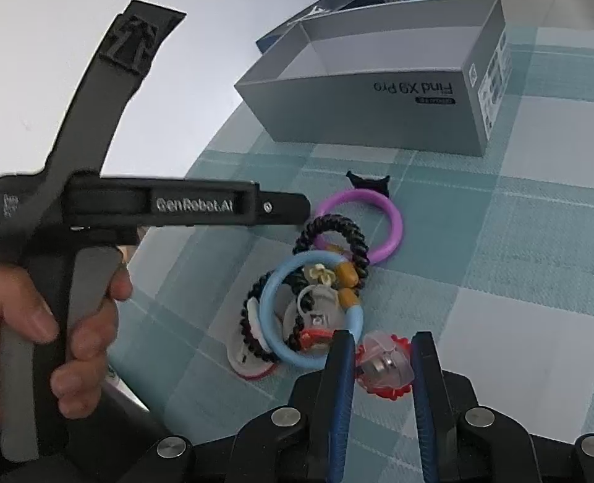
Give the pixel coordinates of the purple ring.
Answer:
[366,222]

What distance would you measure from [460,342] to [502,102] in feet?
0.545

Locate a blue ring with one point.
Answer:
[306, 309]

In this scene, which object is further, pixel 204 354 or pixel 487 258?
pixel 204 354

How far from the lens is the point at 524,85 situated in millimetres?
214

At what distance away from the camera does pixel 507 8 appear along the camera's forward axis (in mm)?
1018

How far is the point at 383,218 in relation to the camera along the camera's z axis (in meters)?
0.216

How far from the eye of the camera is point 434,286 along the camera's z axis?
17.7cm

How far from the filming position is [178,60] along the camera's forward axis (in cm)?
96.6

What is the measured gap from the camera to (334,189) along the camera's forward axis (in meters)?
0.250

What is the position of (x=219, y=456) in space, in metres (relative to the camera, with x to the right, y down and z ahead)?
(-0.020, 0.046, 0.074)

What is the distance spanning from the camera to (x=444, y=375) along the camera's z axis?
8.9 cm

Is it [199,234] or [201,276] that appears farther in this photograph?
[199,234]

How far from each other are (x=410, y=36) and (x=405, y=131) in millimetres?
101

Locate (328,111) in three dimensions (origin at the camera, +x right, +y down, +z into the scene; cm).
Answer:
(1.9, -8.7, 24.6)

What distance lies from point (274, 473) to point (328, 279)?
13.1 centimetres

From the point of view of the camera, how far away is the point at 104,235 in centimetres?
14.2

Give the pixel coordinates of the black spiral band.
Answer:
(333, 240)

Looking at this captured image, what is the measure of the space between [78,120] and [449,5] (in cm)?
23.8

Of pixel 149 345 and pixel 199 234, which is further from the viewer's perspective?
pixel 199 234
